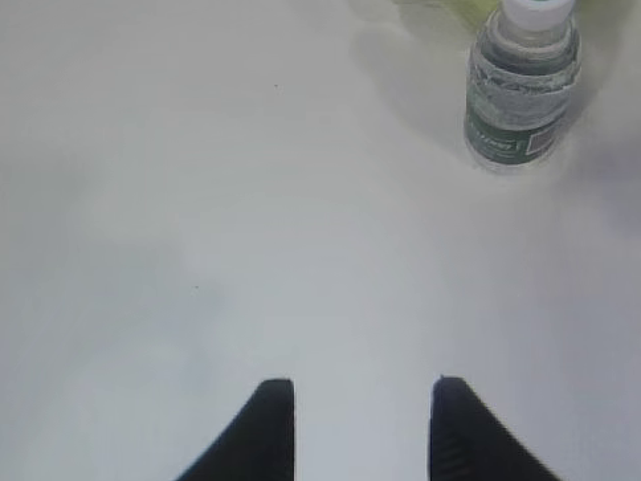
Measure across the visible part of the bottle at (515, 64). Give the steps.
True span ≈ 5.5 cm
Endpoints: (469, 61), (578, 68)
Apparent span = √((578 - 469)² + (68 - 61)²) = 109 px
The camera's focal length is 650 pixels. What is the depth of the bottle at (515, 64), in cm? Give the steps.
Distance = focal length · true span / apparent span = 650 · 5.5 / 109 = 32.8 cm
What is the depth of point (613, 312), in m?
0.413
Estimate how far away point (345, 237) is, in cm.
45.3
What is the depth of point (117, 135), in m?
0.503
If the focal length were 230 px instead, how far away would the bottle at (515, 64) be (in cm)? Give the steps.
Distance = focal length · true span / apparent span = 230 · 5.5 / 109 = 11.6 cm
